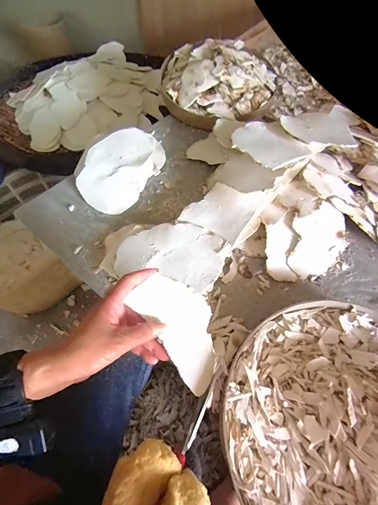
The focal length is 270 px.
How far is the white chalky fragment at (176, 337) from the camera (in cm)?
32.7
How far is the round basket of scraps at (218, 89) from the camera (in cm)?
68.5
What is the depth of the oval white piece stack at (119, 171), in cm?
57.6
